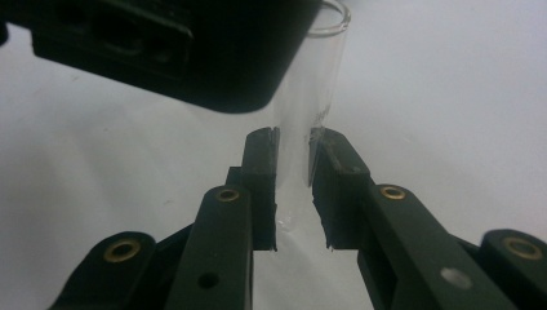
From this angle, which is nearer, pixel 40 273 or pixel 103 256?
pixel 103 256

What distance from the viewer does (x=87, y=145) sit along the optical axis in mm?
189

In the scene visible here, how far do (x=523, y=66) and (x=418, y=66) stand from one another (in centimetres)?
8.0

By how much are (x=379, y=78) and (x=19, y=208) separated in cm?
25.5

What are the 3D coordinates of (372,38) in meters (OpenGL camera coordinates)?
(0.087, 0.103, -0.246)

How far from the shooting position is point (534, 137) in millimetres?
181

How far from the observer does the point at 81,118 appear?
20.3 centimetres

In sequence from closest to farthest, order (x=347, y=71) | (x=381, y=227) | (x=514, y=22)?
(x=381, y=227) → (x=347, y=71) → (x=514, y=22)

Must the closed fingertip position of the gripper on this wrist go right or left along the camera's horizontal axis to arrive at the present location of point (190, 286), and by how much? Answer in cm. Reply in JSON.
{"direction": "left", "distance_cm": 2.3}

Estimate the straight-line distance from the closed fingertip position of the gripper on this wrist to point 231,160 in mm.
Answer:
75

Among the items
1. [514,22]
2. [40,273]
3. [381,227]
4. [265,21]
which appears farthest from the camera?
[514,22]

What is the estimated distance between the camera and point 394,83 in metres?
0.213

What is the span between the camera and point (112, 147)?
0.187m

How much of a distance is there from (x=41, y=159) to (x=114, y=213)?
2.85 inches

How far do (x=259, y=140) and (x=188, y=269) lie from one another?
52 millimetres

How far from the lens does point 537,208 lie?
15.4 centimetres

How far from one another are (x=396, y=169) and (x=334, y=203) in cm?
11.0

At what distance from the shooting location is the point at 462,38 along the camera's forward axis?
0.792ft

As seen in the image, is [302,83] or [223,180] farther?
[223,180]

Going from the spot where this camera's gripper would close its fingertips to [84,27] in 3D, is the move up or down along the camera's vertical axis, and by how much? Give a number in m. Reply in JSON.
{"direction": "up", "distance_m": 0.023}

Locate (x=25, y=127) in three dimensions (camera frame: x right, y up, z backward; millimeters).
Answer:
(-178, 20, -200)

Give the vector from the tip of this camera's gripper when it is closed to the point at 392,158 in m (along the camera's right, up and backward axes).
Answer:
(0.066, 0.004, -0.063)

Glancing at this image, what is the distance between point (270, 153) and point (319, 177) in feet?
0.057

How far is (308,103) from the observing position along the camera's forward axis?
75 mm

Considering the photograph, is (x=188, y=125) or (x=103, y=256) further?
(x=188, y=125)

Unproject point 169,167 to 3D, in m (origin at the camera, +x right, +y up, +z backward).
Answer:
(-0.065, -0.008, -0.177)

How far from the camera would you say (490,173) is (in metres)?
0.167
